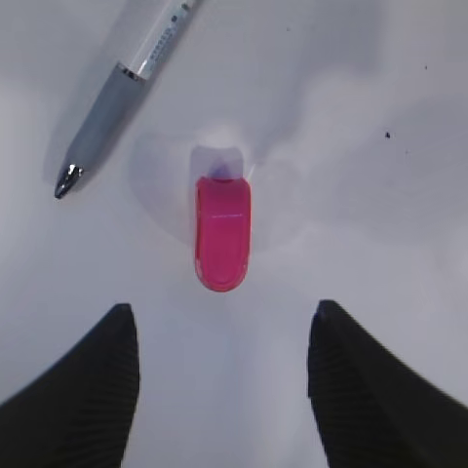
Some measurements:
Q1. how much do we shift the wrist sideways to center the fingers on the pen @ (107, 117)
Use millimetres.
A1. left 40 millimetres

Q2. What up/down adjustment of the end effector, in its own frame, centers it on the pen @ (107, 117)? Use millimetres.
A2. up 34 millimetres

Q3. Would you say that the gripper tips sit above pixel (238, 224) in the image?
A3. no

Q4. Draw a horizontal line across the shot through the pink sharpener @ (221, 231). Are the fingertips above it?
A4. no

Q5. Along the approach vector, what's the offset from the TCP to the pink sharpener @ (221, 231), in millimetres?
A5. about 49 millimetres

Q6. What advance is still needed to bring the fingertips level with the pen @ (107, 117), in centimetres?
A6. about 7.4 centimetres

